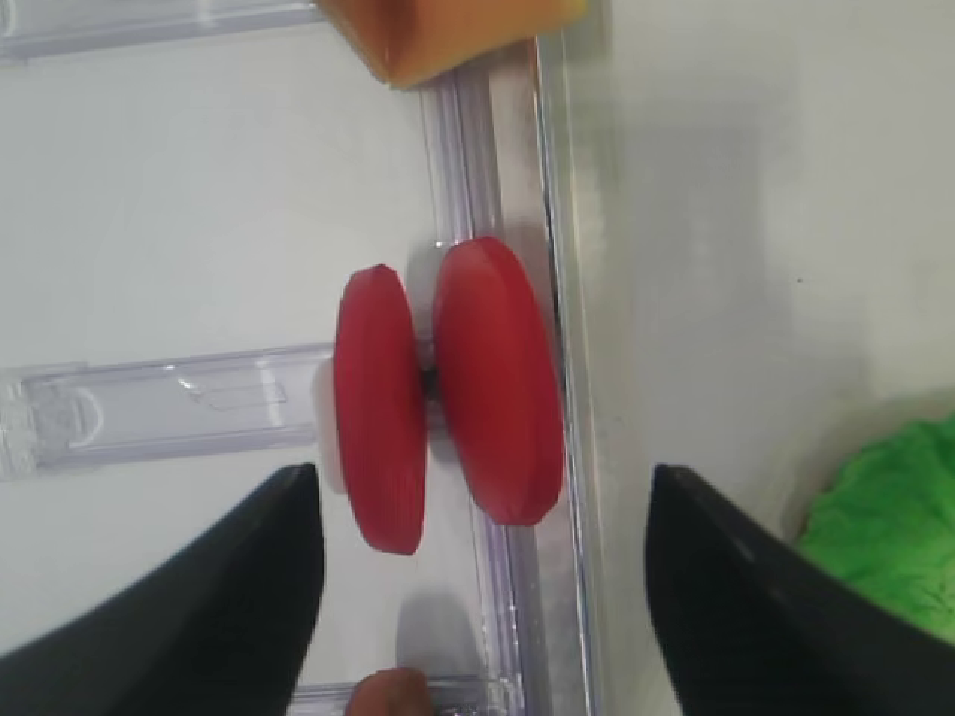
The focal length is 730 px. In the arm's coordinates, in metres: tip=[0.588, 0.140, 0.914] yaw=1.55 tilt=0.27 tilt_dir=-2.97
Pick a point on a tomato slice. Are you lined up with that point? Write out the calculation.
Tomato slice: at (379, 399)
Where the gripper would land: (493, 418)
Error right in the image ≈ -0.027 m
Error up in the image ≈ 0.004 m
Image right, in the arm's axes = (cos(yaw), sin(yaw)) = (cos(1.55), sin(1.55)) = (0.021, 1.000)
Image up, in the arm's axes = (-sin(yaw), cos(yaw)) = (-1.000, 0.021)
Move = error right × image right + error up × image up = -0.027 × (0.021, 1.000) + 0.004 × (-1.000, 0.021) = (-0.005, -0.027) m
Goal = tip + move = (0.588, 0.140) + (-0.005, -0.027) = (0.583, 0.113) m
Length of the move = √((-0.005)² + (-0.027)²) = 0.027 m
Lined up (within 0.02 m)? 0.027 ≥ 0.02, so no
